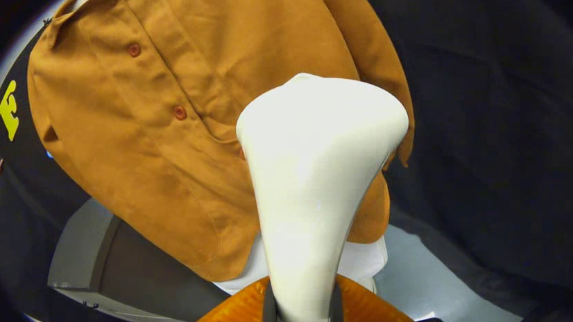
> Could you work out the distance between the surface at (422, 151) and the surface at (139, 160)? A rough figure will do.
They're about 858mm apart.
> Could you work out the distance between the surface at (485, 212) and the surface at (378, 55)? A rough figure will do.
They're about 744mm apart.
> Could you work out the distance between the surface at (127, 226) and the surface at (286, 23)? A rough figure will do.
They're about 374mm apart.
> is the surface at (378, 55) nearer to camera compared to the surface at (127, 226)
Yes
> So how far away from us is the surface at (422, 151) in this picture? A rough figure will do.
Around 745mm.
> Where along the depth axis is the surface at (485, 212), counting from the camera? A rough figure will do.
540mm from the camera.
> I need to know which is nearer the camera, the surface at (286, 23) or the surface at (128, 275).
Pretty sure it's the surface at (286, 23).
